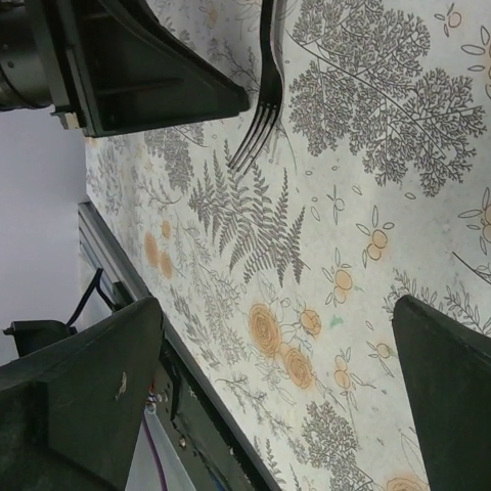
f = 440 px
By how much should the gripper move forward to bring its tips level with the fork seen at (270, 97)? Report lengths in cm. Roughly is fine. Reply in plain English. In the gripper's forward direction, the gap from the tips to the fork seen at (270, 97) measures 16 cm.
Would the tool's pointing direction hit within 4 cm of the fork seen at (270, 97)? yes
